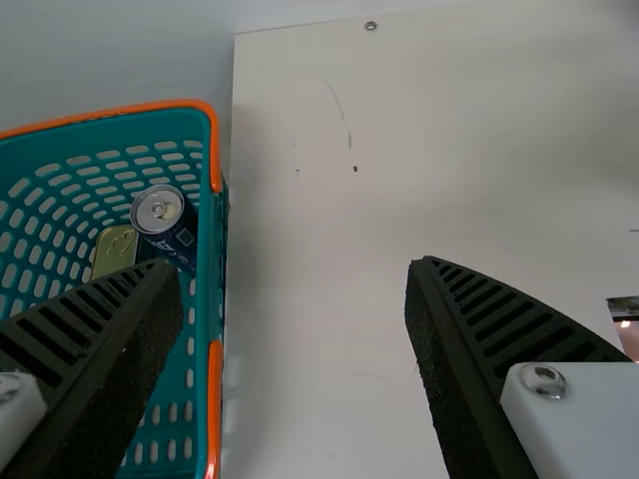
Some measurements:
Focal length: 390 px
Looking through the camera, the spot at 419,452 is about 28 centimeters away.
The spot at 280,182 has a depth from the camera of 39 centimeters.
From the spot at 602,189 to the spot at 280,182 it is 30 centimeters.
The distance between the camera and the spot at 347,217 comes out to 37 centimeters.
